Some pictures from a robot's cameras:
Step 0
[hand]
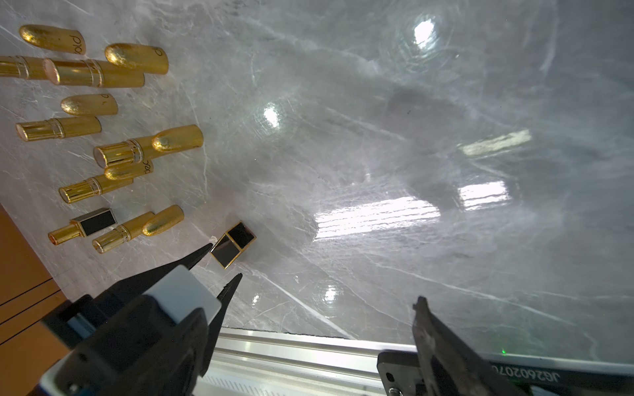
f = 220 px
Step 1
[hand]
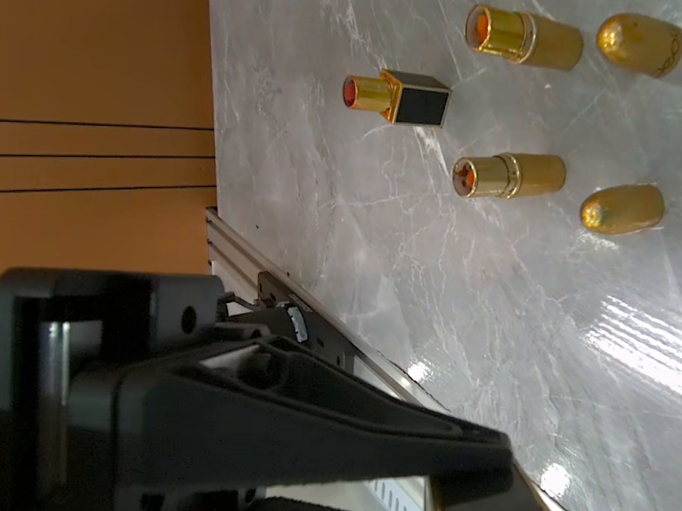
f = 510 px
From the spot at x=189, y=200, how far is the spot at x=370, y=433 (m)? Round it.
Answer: roughly 0.70 m
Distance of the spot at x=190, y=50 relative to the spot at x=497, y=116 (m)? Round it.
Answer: roughly 0.54 m
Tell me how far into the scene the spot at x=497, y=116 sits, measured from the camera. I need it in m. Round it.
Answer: roughly 0.27 m
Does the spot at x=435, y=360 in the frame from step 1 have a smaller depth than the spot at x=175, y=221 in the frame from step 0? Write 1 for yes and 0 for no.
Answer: 0
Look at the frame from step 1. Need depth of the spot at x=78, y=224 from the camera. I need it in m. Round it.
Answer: roughly 0.72 m
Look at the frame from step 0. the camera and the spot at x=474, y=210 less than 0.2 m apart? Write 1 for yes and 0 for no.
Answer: 1
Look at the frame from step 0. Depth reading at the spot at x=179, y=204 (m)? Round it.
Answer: roughly 0.25 m
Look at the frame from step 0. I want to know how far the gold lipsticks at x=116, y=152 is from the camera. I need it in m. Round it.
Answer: roughly 0.17 m
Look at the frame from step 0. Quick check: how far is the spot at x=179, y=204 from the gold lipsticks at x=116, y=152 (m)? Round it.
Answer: roughly 0.09 m
